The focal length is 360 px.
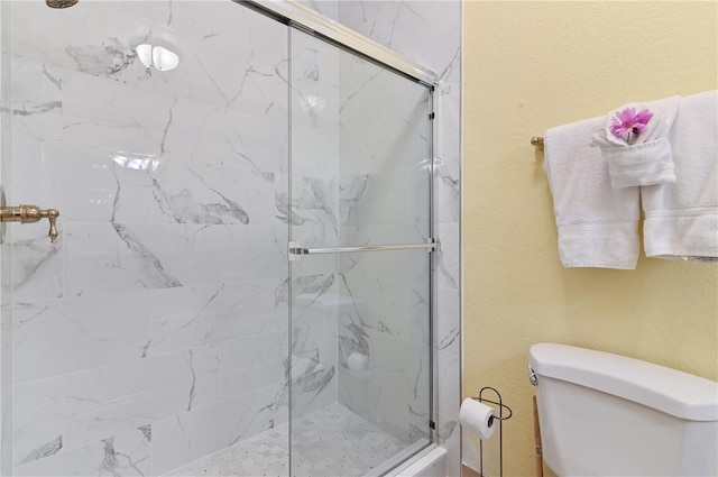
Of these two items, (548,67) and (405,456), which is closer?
(548,67)

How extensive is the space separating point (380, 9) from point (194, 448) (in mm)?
2206

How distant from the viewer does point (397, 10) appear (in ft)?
5.33

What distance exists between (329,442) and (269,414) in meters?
0.70

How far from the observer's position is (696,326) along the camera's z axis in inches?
36.1

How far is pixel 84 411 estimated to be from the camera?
1311 mm

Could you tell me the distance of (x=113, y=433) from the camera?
1.37m

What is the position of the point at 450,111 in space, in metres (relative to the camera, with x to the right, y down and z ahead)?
(0.37, -0.51, 1.43)

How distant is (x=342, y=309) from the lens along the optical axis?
1242 millimetres

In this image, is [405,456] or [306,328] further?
[405,456]

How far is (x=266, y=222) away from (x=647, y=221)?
1.49m

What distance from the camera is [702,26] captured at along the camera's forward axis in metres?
0.91

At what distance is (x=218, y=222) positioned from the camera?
164 cm

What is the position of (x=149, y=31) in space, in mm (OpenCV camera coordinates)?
(-843, -831, 1432)

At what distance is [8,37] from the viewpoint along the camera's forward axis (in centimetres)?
114

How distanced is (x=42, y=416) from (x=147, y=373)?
328mm

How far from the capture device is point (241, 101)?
1.69m

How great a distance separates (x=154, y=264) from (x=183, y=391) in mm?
566

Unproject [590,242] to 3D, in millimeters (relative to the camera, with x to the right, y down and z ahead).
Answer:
(651, 13, 1000)

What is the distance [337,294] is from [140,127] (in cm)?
104

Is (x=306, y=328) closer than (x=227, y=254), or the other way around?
(x=306, y=328)

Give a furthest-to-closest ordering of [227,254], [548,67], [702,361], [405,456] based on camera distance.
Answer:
1. [227,254]
2. [405,456]
3. [548,67]
4. [702,361]

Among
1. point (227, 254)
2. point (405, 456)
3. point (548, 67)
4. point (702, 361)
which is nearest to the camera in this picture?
point (702, 361)
